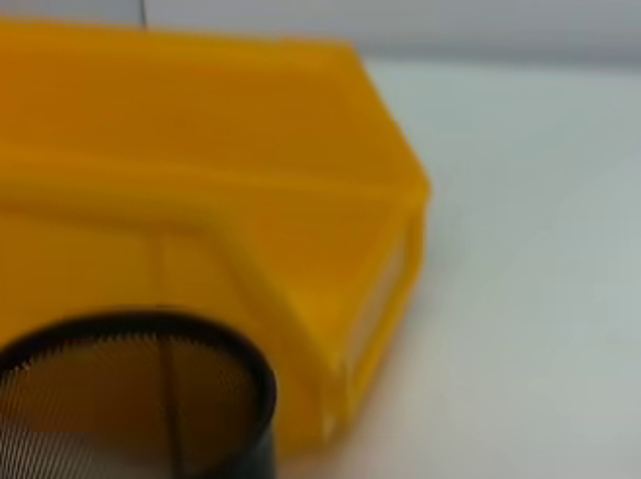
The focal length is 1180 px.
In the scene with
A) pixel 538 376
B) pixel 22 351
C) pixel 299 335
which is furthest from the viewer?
pixel 538 376

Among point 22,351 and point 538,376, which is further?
point 538,376

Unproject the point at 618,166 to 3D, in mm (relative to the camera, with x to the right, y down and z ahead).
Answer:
(157, -39, 637)

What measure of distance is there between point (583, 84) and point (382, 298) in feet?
1.113

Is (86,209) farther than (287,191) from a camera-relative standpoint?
No

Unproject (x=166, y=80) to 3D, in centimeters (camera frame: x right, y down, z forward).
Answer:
(-6.5, -6.7, 49.5)

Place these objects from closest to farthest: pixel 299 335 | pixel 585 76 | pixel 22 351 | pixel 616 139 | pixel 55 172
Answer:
pixel 22 351 < pixel 299 335 < pixel 55 172 < pixel 616 139 < pixel 585 76

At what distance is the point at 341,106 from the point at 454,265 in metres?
0.114

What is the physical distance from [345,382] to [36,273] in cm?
11.2

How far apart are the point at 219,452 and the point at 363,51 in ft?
1.647

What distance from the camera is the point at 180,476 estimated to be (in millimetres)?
359

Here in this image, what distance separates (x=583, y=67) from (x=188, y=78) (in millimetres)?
360

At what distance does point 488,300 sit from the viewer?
0.525 m

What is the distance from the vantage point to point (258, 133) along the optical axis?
494 millimetres

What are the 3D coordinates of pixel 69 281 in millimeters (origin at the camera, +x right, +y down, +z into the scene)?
(-85, 14, 400)

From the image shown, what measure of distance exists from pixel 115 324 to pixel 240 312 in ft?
0.180

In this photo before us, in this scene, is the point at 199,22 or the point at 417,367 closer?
the point at 417,367

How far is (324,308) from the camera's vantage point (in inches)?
19.91

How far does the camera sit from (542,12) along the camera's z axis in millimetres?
770

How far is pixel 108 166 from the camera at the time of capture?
20.65 inches

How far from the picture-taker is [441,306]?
1.711 ft

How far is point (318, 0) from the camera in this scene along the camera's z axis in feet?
2.599

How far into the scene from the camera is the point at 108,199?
1.211 feet
